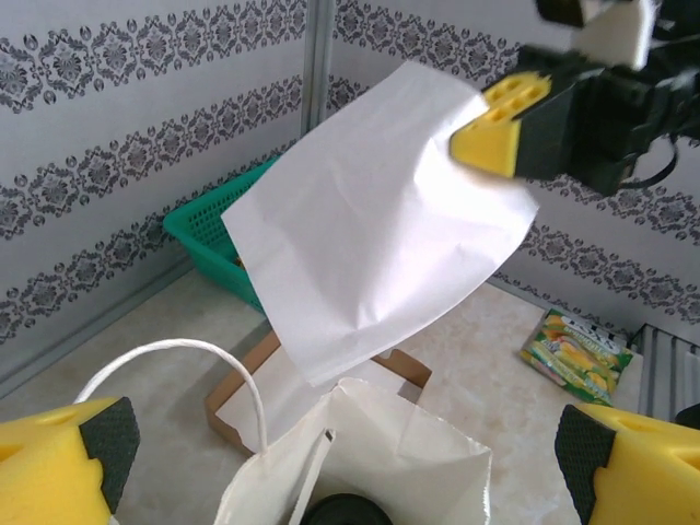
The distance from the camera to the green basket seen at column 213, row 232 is 74 centimetres.
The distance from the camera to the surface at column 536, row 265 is 81 centimetres.
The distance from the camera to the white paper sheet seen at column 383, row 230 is 26 centimetres.
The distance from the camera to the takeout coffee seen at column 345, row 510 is 36 centimetres.
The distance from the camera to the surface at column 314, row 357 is 25 centimetres.
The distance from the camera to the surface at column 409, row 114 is 28 centimetres.
